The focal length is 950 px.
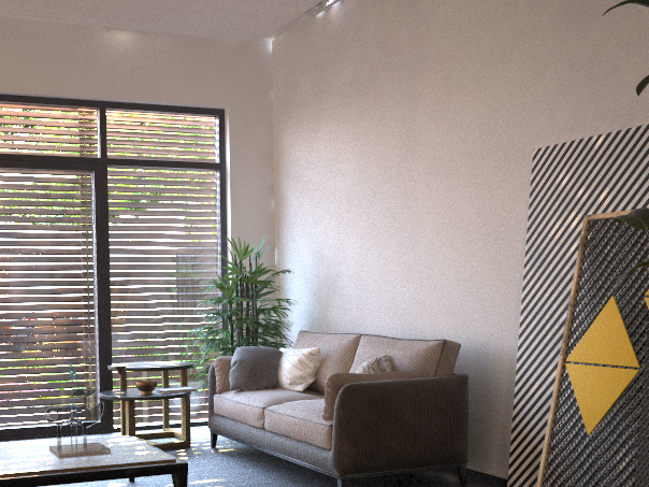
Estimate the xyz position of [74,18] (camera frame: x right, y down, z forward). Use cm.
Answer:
(-200, -178, 771)

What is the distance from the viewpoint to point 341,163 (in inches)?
306

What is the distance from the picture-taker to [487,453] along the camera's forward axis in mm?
5958

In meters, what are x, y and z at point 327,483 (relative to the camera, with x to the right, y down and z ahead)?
(0.02, 1.52, 5.95)

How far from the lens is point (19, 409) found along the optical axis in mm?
7962

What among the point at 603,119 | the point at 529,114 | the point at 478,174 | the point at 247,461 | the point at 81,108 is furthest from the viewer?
the point at 81,108

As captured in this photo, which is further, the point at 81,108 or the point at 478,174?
the point at 81,108

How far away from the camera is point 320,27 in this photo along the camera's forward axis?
26.7 feet

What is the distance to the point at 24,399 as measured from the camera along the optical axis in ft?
26.2

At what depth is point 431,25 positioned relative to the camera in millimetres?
6637

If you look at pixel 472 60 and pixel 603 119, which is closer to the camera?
pixel 603 119

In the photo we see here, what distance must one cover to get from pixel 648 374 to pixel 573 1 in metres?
2.12

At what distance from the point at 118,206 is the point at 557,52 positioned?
4.36 meters

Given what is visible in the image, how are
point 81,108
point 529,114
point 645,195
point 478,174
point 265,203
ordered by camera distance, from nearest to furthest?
point 645,195
point 529,114
point 478,174
point 81,108
point 265,203

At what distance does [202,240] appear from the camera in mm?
8803

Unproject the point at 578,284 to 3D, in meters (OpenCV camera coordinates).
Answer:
(1.33, 0.22, 5.07)

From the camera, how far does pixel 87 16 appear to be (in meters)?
7.67

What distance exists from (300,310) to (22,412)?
8.45 ft

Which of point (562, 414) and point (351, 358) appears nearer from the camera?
point (562, 414)

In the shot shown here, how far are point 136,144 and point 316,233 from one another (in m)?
1.85

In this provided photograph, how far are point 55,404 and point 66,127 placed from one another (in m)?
2.41

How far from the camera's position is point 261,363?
23.3ft

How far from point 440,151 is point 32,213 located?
144 inches
